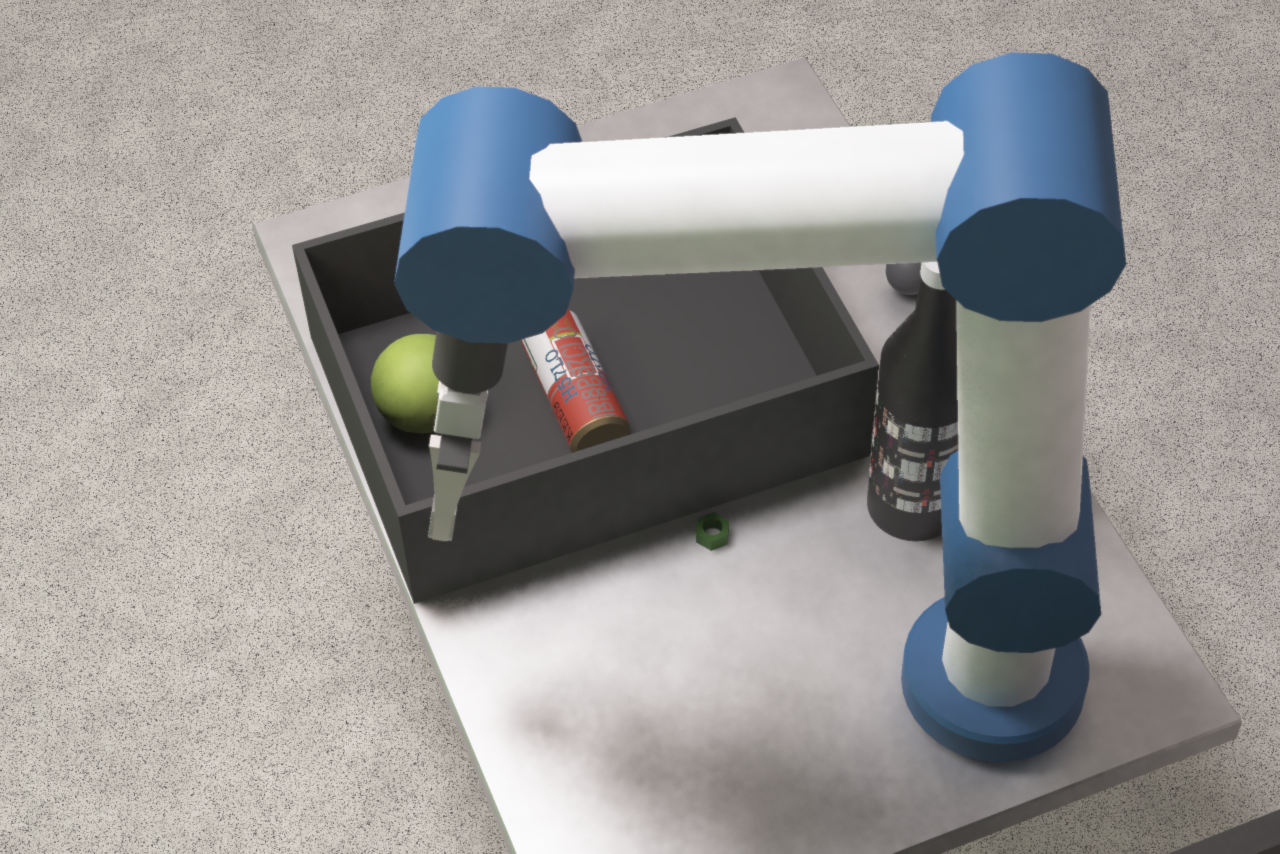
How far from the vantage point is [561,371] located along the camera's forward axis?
6.368ft

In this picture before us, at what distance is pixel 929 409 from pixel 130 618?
4.015ft

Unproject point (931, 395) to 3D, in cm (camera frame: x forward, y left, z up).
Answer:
(174.5, -21.8, 2.4)

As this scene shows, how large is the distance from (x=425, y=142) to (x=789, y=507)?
0.60 m

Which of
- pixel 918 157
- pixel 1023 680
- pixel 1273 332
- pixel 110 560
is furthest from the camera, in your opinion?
pixel 1273 332

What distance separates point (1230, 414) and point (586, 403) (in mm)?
1162

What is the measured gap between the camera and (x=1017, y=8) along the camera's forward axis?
324.7 centimetres

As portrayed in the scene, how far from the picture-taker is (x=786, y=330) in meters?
2.03

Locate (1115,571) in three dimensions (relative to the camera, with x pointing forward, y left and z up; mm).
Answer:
(1871, -382, -116)

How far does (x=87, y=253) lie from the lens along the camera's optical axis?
9.844ft

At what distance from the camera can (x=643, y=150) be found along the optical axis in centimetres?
139.2

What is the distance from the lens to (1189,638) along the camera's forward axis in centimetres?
260.9

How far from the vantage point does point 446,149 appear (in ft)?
4.63

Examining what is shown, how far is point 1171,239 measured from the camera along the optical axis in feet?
9.77

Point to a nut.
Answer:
(712, 523)

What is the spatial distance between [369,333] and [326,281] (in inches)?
2.99

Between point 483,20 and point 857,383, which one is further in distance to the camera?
point 483,20

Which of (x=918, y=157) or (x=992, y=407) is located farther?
(x=992, y=407)
